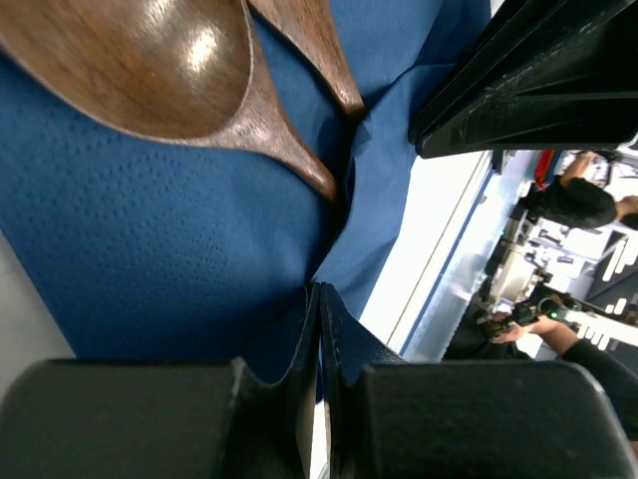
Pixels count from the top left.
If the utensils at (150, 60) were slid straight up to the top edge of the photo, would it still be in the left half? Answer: yes
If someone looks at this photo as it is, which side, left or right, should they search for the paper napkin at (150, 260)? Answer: left
